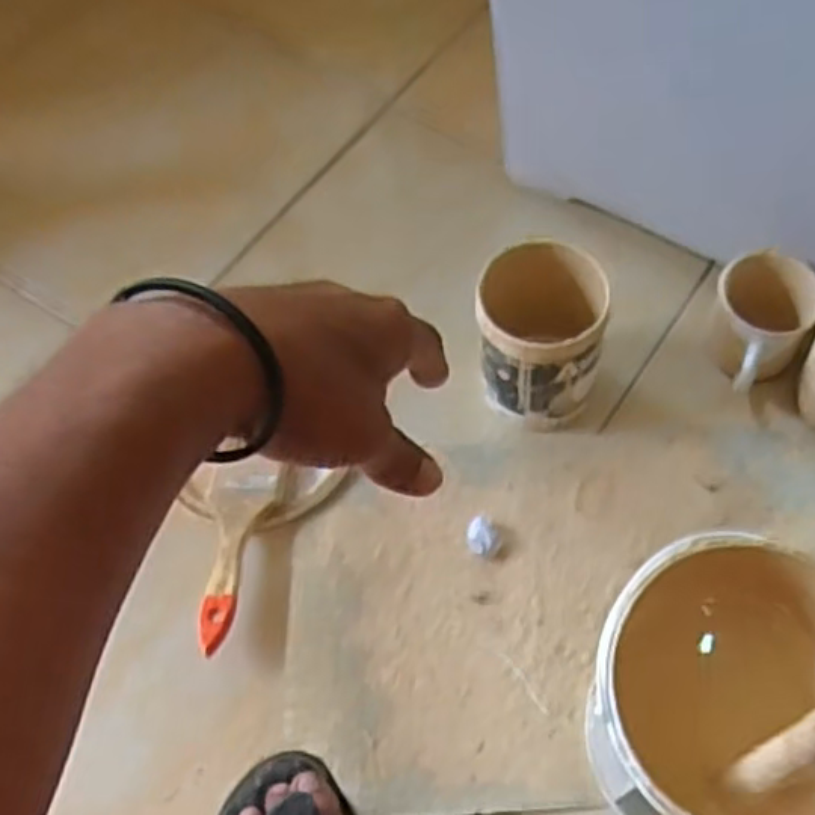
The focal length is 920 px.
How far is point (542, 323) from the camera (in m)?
0.739
